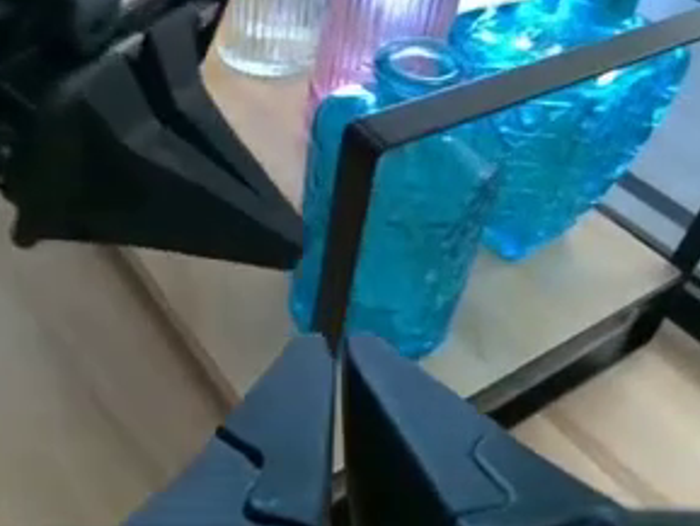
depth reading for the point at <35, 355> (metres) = 0.324
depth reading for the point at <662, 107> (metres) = 0.310
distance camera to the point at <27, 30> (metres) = 0.200
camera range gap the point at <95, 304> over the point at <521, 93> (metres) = 0.174
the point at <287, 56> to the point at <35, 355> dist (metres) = 0.211
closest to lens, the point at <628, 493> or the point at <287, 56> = point at <628, 493>
